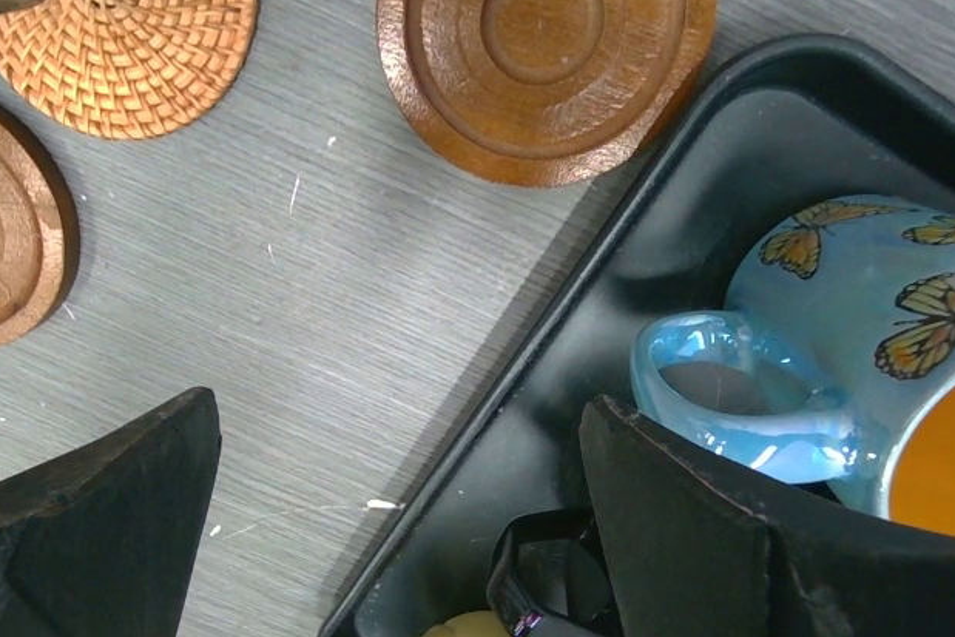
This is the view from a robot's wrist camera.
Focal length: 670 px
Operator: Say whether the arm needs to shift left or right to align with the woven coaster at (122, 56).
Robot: That's left.
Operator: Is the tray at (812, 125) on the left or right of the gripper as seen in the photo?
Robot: Should be right.
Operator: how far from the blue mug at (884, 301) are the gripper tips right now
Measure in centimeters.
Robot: It's 13.0 cm.
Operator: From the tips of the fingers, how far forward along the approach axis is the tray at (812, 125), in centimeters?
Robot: About 12.0 cm.
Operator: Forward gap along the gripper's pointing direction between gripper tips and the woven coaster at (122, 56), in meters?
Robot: About 0.146 m.
